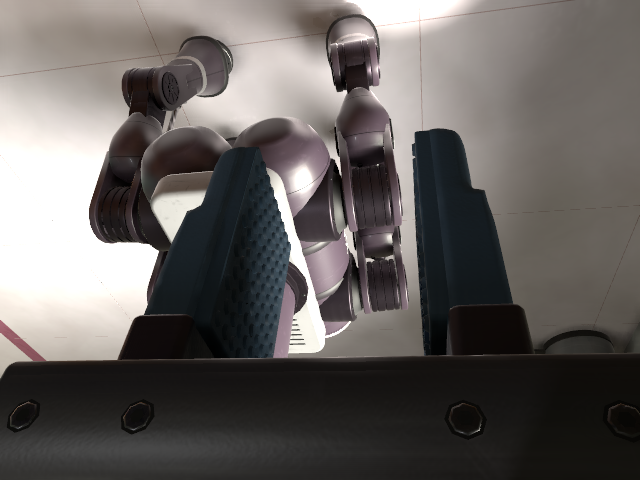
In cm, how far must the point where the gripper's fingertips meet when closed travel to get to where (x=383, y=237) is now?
79.7

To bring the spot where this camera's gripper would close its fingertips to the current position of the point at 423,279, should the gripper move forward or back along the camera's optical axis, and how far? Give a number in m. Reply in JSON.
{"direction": "back", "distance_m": 0.041}

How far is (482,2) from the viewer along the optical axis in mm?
1018

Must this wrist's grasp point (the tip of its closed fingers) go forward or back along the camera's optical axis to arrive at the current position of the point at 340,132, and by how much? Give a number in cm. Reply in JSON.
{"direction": "forward", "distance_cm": 63.7}

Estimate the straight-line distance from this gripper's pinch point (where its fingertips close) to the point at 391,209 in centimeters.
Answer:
64.0

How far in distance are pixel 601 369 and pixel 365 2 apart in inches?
43.51

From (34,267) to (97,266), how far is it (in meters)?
0.25

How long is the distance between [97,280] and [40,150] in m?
0.61

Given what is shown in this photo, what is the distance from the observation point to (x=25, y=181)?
1503 mm

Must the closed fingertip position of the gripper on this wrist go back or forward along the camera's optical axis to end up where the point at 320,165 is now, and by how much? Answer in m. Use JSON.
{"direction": "forward", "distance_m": 0.583}

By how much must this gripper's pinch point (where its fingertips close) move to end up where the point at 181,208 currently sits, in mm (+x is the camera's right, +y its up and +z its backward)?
(-198, 32, -550)

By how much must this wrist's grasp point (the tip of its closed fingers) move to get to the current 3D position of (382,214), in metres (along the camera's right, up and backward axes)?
(0.086, 0.026, -0.600)

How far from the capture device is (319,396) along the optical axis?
6.5cm

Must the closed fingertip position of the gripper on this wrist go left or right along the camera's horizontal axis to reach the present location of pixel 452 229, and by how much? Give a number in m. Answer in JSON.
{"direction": "right", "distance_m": 0.017}

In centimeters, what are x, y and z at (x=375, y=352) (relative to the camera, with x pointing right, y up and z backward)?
(23.4, -47.3, -207.8)

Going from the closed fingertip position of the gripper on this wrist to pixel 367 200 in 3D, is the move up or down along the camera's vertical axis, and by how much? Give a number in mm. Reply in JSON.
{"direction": "up", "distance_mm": 46}

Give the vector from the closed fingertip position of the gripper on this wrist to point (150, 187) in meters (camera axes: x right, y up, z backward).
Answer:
(-0.257, 0.066, -0.600)

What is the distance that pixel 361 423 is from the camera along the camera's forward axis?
0.06 metres

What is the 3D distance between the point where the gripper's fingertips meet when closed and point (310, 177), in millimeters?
578

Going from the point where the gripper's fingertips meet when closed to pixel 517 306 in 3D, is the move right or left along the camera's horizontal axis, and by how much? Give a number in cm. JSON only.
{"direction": "right", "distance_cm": 2.4}
